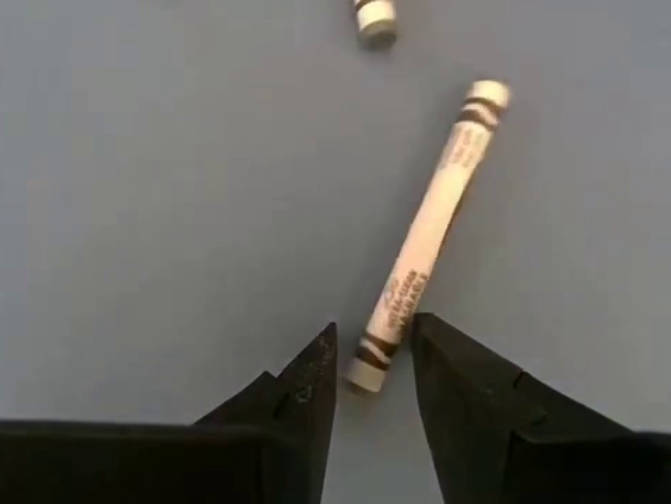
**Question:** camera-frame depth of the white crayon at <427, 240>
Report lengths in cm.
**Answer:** approx. 10.5 centimeters

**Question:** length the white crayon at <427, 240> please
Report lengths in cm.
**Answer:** approx. 7.9 centimeters

